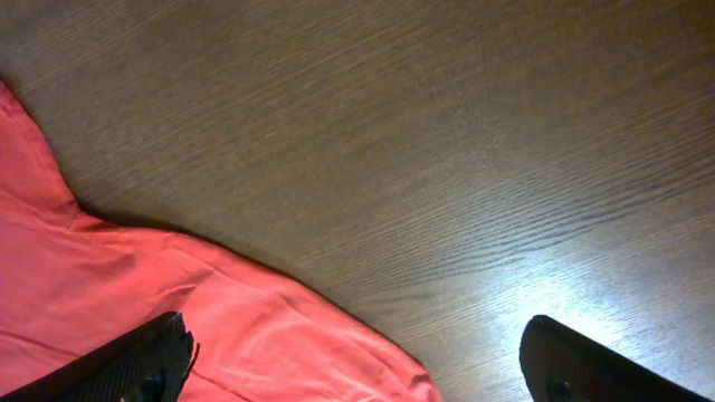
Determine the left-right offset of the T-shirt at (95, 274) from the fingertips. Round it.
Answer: Left 0.22 m.
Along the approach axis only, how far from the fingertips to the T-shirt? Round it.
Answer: 0.17 m.
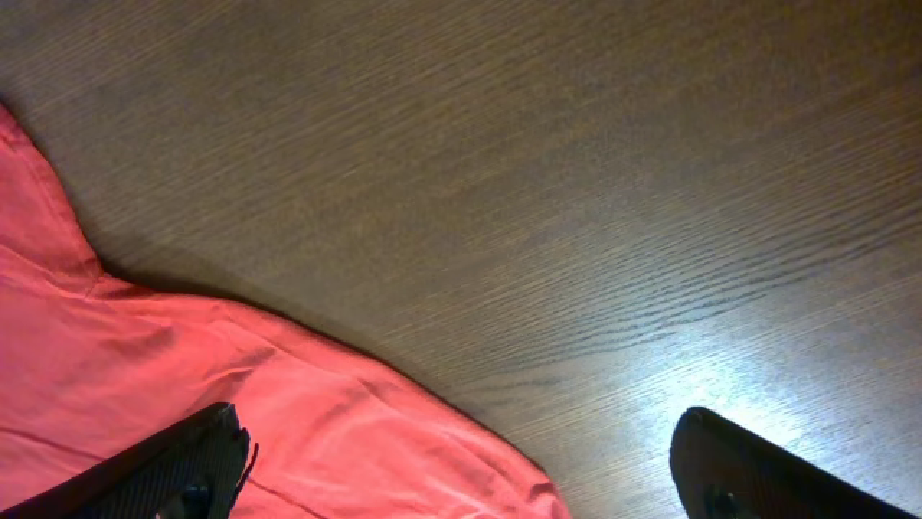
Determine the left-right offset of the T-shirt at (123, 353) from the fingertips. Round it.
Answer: Left 0.22 m.
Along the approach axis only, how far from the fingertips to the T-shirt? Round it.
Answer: 0.17 m.
